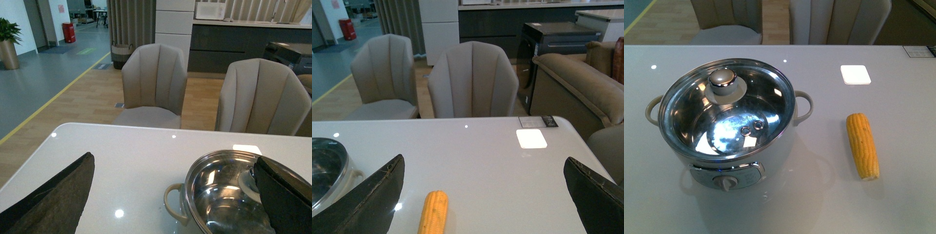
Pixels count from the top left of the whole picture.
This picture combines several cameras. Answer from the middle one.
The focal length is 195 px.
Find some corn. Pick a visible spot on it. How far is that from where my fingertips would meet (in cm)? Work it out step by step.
Where the fingertips would meet: pixel (483, 163), depth ~ 10.0 cm
Corn: pixel (434, 212), depth ~ 38.2 cm
Ahead = object depth - fingertip depth = 38.2 - 10.0 = 28.2 cm
Right of the fingertips ~ -7.5 cm
Down from the fingertips ~ 16.2 cm
Total distance = sqrt(ahead**2 + right**2 + down**2) = sqrt(28.2**2 + (-7.5)**2 + 16.2**2) = 33.4 cm
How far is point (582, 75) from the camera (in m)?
1.160
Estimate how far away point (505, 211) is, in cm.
44.7
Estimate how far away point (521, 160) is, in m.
0.592
